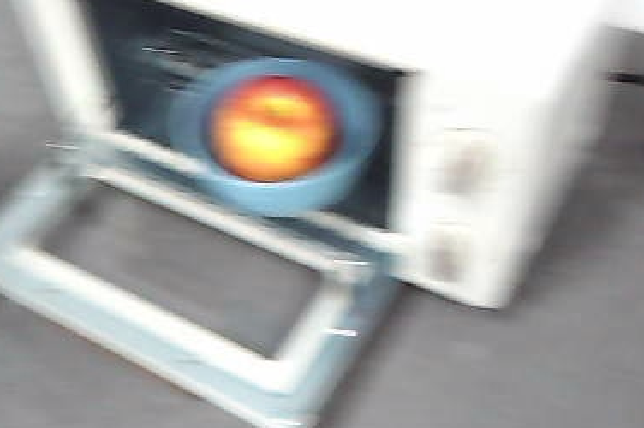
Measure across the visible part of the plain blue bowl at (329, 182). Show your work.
Real size ≈ 10.6 cm
Opposite edges: (274, 59), (274, 216)
Size in the image = 216 - 59 = 157 px
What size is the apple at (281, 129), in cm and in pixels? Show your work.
Real size ≈ 8.2 cm
Opposite edges: (209, 129), (336, 129)
Size in the image = 336 - 209 = 127 px
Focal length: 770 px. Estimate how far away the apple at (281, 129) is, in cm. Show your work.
Distance from the camera = focal length * real size / size in the image = 770 * 8.2 / 127 = 49.7 cm
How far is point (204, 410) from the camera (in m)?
0.534
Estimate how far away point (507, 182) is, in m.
0.432
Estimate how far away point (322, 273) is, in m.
0.594
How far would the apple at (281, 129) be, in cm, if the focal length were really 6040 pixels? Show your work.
Distance from the camera = focal length * real size / size in the image = 6040 * 8.2 / 127 = 390.0 cm
